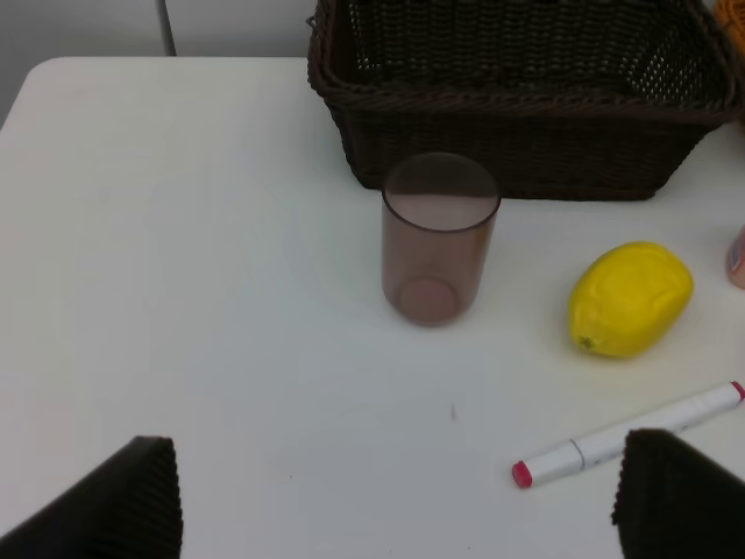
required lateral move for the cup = Right.
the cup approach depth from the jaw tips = 25.7 centimeters.
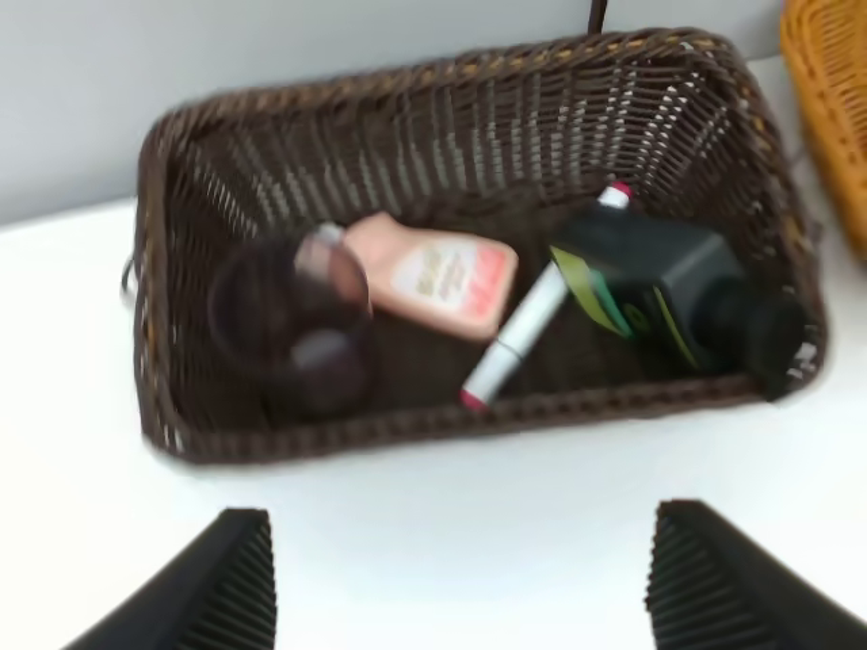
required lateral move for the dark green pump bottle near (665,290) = Right.
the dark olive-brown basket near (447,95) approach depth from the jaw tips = 32.5 centimeters.
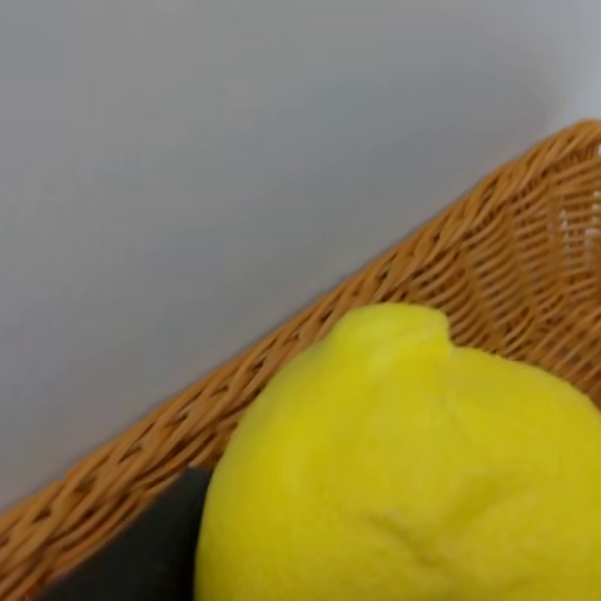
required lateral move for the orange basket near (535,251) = Right.
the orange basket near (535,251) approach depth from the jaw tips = 14.9 centimeters.
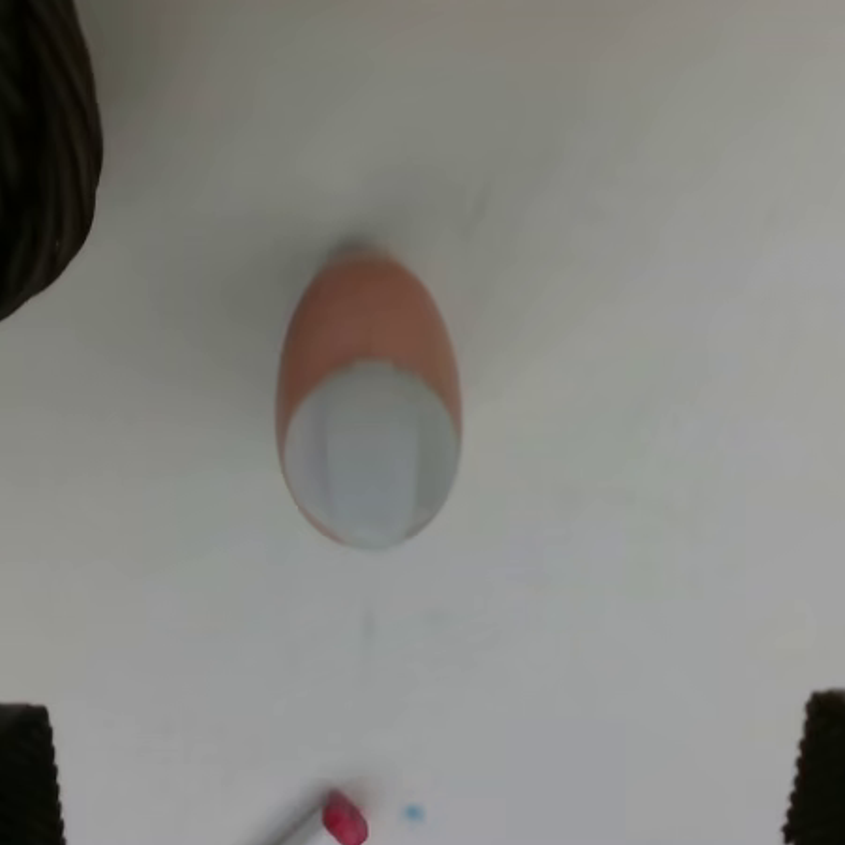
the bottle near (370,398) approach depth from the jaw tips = 5.9 centimeters.
